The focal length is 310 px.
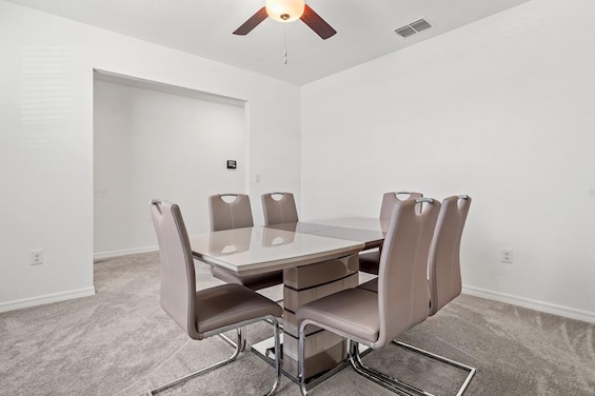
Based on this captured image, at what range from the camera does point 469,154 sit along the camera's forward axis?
3.07 metres

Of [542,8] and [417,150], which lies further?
[417,150]

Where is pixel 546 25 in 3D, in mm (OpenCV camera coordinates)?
(2057, -1429, 2601)

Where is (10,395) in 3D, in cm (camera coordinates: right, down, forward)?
(-140, 96, 149)

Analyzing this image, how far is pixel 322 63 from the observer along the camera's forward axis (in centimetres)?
399

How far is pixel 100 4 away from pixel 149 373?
2906 millimetres

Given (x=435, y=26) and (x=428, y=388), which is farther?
(x=435, y=26)

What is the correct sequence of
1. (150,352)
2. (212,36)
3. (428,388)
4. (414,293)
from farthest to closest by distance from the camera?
(212,36) → (150,352) → (428,388) → (414,293)

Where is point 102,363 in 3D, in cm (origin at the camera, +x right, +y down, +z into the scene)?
(-113, 96, 178)

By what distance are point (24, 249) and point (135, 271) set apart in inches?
49.2

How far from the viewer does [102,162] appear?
435cm

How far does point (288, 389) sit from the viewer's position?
61.7 inches

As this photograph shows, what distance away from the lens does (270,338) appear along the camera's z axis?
2067mm

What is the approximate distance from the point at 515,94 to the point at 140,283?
4064 millimetres

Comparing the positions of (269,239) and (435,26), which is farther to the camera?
(435,26)

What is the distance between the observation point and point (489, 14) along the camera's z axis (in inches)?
112

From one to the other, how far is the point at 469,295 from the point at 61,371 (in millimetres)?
3226

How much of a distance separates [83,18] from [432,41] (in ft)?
11.3

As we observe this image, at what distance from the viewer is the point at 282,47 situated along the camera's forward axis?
348 centimetres

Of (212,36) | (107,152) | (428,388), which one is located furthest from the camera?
(107,152)

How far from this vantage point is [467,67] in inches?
121

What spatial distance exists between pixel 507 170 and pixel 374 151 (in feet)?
4.73

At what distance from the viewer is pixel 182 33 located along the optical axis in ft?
10.2
